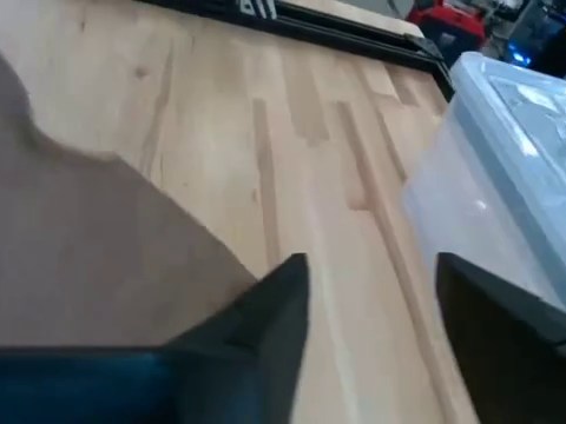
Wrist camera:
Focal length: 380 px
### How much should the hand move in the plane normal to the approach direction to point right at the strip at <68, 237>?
left 20.2 cm / down 5.8 cm

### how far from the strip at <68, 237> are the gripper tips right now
around 25.8 cm

